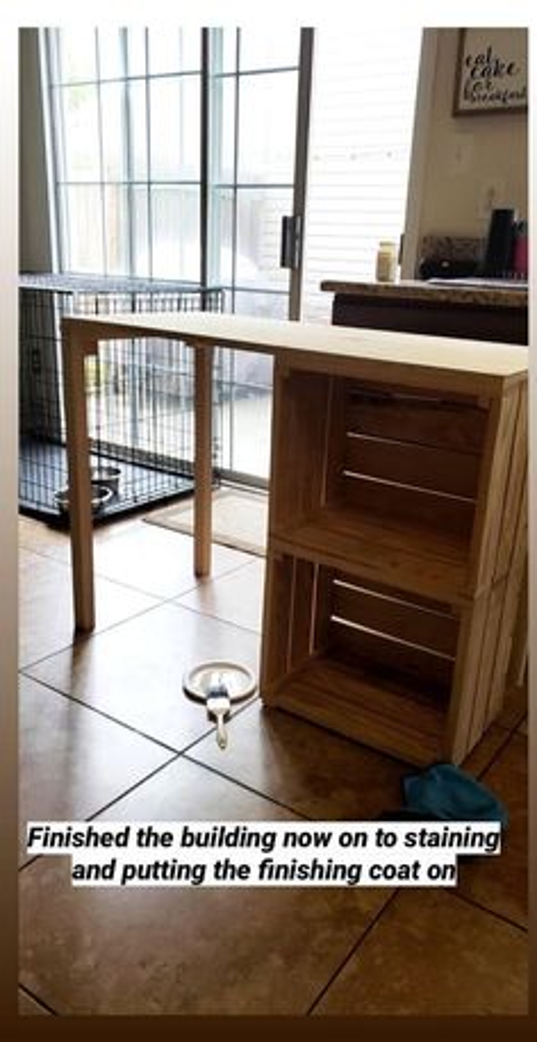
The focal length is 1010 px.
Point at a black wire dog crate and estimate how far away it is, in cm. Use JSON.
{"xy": [112, 397], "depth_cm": 317.9}
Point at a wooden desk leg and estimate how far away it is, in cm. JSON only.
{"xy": [78, 485], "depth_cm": 191.9}
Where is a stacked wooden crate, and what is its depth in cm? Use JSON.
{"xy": [394, 551], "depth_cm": 163.3}
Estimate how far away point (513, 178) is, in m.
2.196
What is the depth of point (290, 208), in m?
2.627
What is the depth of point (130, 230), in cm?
308.6
